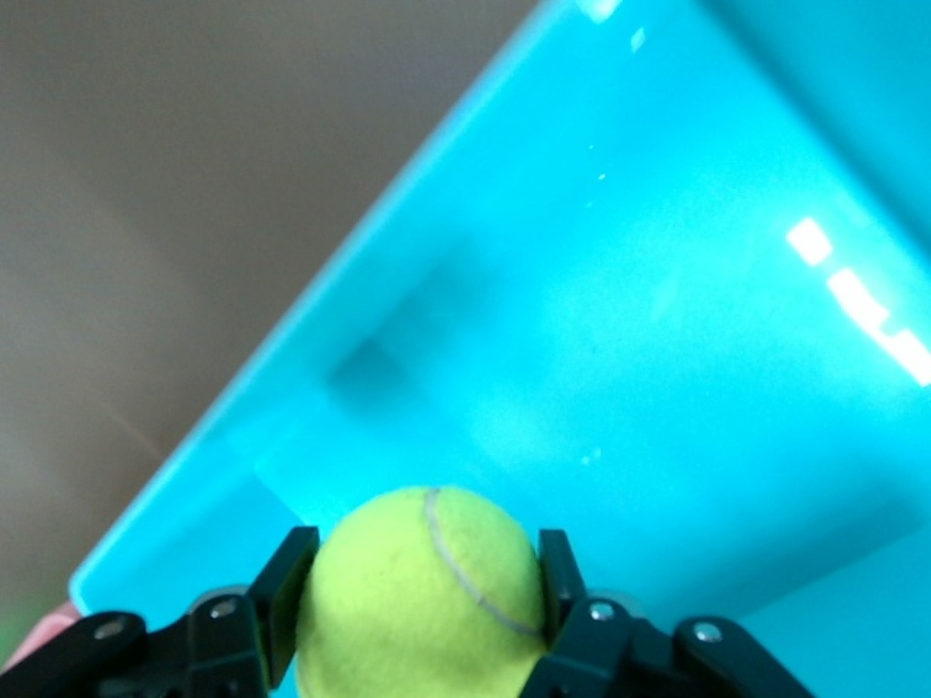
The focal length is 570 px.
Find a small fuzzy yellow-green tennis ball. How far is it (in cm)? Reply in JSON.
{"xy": [422, 607], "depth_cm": 11.7}
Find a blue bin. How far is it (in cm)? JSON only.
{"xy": [629, 313], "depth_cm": 23.4}
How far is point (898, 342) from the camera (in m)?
0.215
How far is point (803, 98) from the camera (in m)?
0.177
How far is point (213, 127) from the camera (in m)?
0.247
